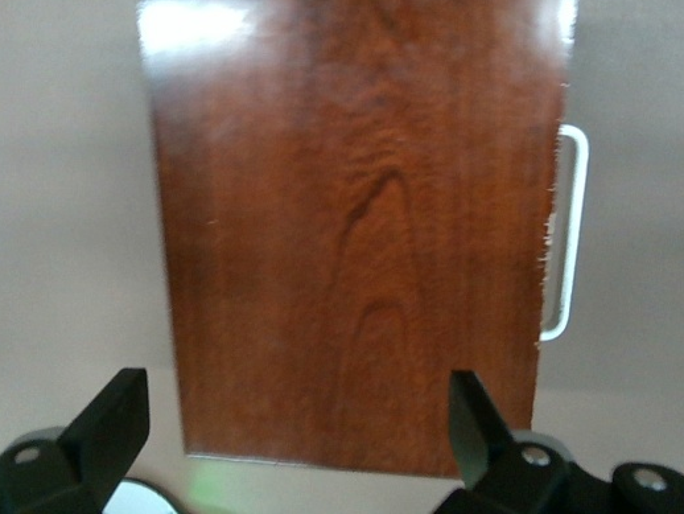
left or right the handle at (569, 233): Right
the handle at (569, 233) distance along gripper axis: 36.7 centimetres
